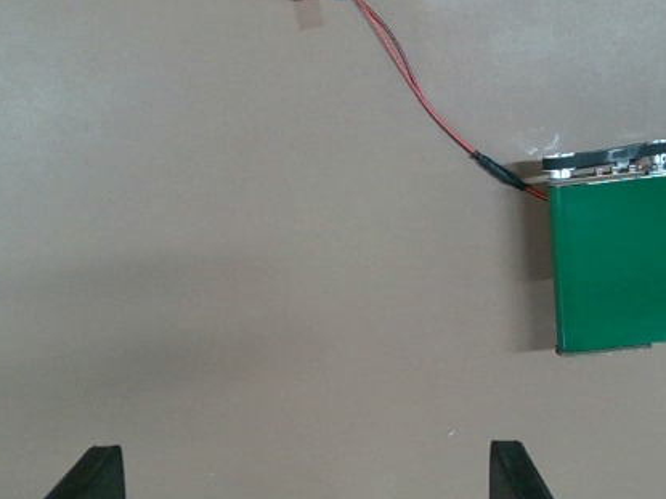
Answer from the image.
(1) Estimate the camera's range to point (299, 148).
Solution: 58.6 cm
(2) Give the depth of point (559, 371) relative to the camera.
Solution: 62.5 cm
(3) What's the depth of point (194, 475) in this frame?
Solution: 65.6 cm
